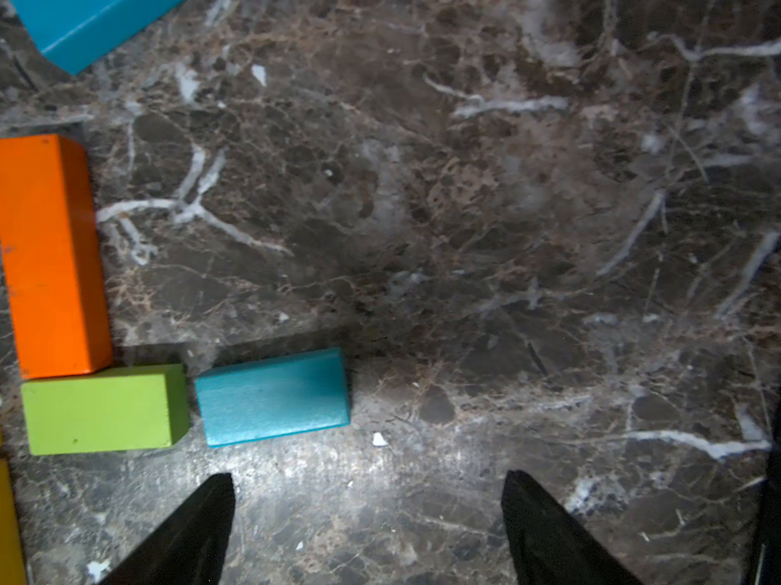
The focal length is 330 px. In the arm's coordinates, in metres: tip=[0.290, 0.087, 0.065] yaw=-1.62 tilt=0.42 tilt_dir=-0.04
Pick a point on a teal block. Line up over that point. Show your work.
Teal block: at (278, 397)
Going straight down, the gripper lands at: (365, 413)
Offset right in the picture ≈ -0.037 m
Offset up in the picture ≈ 0.011 m
Picture right, in the arm's axes = (cos(yaw), sin(yaw)) = (cos(-1.62), sin(-1.62)) = (-0.049, -0.999)
Picture up, in the arm's axes = (-sin(yaw), cos(yaw)) = (0.999, -0.049)
Move = offset right × picture right + offset up × picture up = -0.037 × (-0.049, -0.999) + 0.011 × (0.999, -0.049) = (0.013, 0.036) m
New position = tip + move = (0.290, 0.087) + (0.013, 0.036) = (0.303, 0.123) m
Length of the move = √(0.013² + 0.036²) = 0.038 m
Lined up before moving (within 0.02 m)? 0.038 ≥ 0.02, so no
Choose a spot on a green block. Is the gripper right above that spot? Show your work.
Green block: at (119, 409)
Going straight down, the gripper lands at: (365, 413)
Offset right in the picture ≈ -0.102 m
Offset up in the picture ≈ 0.006 m
Picture right, in the arm's axes = (cos(yaw), sin(yaw)) = (cos(-1.62), sin(-1.62)) = (-0.049, -0.999)
Picture up, in the arm's axes = (-sin(yaw), cos(yaw)) = (0.999, -0.049)
Move = offset right × picture right + offset up × picture up = -0.102 × (-0.049, -0.999) + 0.006 × (0.999, -0.049) = (0.011, 0.102) m
New position = tip + move = (0.290, 0.087) + (0.011, 0.102) = (0.301, 0.189) m
Length of the move = √(0.011² + 0.102²) = 0.103 m
Lined up (within 0.02 m)? 0.103 ≥ 0.02, so no
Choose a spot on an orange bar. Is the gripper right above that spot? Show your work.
Orange bar: at (37, 167)
Going straight down, the gripper lands at: (365, 413)
Offset right in the picture ≈ -0.129 m
Offset up in the picture ≈ 0.097 m
Picture right, in the arm's axes = (cos(yaw), sin(yaw)) = (cos(-1.62), sin(-1.62)) = (-0.049, -0.999)
Picture up, in the arm's axes = (-sin(yaw), cos(yaw)) = (0.999, -0.049)
Move = offset right × picture right + offset up × picture up = -0.129 × (-0.049, -0.999) + 0.097 × (0.999, -0.049) = (0.103, 0.124) m
New position = tip + move = (0.290, 0.087) + (0.103, 0.124) = (0.393, 0.211) m
Length of the move = √(0.103² + 0.124²) = 0.161 m
Lined up (within 0.02 m)? 0.161 ≥ 0.02, so no
